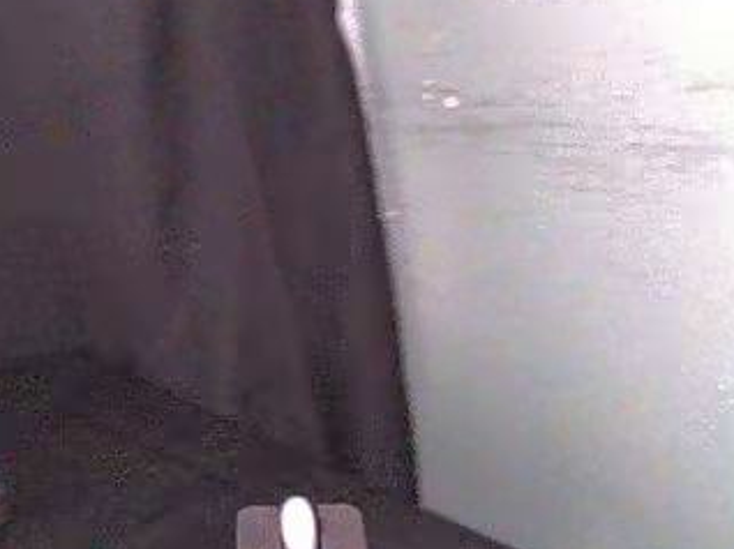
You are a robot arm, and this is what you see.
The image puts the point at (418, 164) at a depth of 0.883 m.
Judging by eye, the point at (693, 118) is 0.691 m from the camera.
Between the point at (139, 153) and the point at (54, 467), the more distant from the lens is the point at (139, 153).
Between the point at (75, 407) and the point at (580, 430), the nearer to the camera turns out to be the point at (75, 407).
